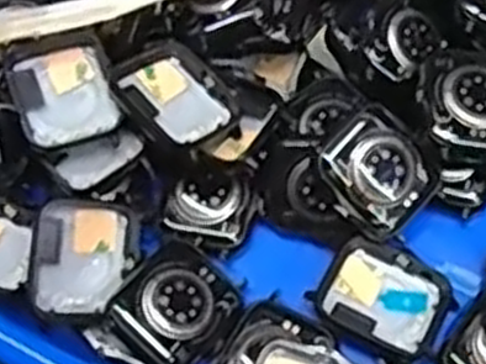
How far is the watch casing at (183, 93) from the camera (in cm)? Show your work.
Endpoints: (150, 47), (201, 142)
Real span ≈ 4.0 cm
Apparent span = √((201 − 150)² + (142 − 47)²) = 108 px
Focal length ≈ 930 px
Depth = focal length × real span ÷ apparent span = 930 × 4.0 ÷ 108 = 34.4 cm
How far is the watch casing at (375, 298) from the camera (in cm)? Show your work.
Endpoints: (330, 266), (439, 328)
Real span ≈ 4.5 cm
Apparent span = √((439 − 330)² + (328 − 266)²) = 125 px
Depth = focal length × real span ÷ apparent span = 930 × 4.5 ÷ 125 = 33.5 cm
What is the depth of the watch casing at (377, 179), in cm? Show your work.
Endpoints: (336, 126), (420, 209)
Real span ≈ 4.2 cm
Apparent span = √((420 − 336)² + (209 − 126)²) = 118 px
Depth = focal length × real span ÷ apparent span = 930 × 4.2 ÷ 118 = 33.1 cm
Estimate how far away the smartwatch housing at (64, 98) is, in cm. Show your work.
Endpoints: (44, 40), (76, 143)
Real span ≈ 4.0 cm
Apparent span = √((76 − 44)² + (143 − 40)²) = 108 px
Depth = focal length × real span ÷ apparent span = 930 × 4.0 ÷ 108 = 34.4 cm
